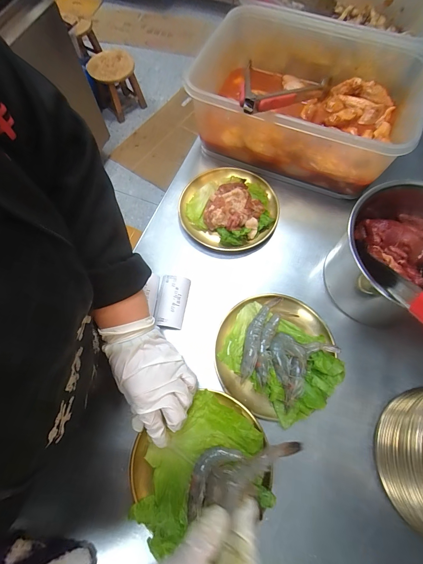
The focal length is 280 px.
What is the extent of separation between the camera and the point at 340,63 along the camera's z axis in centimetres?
51.2

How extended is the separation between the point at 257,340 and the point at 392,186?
0.265 metres

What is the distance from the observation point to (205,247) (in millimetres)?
456

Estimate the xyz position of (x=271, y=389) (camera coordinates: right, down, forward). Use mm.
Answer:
(79, 142, 371)

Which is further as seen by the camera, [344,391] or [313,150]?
[313,150]

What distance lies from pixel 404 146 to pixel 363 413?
13.81 inches

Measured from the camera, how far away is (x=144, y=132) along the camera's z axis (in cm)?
160.7

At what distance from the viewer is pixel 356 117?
0.482 m

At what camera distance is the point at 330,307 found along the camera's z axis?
1.413 ft

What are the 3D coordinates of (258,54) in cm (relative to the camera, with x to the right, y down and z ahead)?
(9.0, -43.2, 53.5)

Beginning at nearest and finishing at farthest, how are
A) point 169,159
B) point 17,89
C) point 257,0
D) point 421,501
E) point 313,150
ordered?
point 17,89, point 421,501, point 313,150, point 257,0, point 169,159

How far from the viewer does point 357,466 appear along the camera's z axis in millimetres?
352

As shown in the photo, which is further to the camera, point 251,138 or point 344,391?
point 251,138

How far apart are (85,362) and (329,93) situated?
578mm

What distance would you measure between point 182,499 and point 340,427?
217 mm

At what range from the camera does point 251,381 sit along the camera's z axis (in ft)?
1.252

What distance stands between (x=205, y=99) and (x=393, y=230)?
326mm

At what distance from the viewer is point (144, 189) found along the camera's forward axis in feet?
4.885

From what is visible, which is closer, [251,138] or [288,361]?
[288,361]

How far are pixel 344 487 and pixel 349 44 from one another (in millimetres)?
675

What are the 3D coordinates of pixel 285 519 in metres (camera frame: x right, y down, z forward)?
(0.088, 0.281, 0.333)

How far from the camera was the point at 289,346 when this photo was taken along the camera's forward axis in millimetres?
381

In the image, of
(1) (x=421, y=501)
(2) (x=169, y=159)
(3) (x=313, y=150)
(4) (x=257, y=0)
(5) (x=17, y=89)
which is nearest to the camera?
(5) (x=17, y=89)
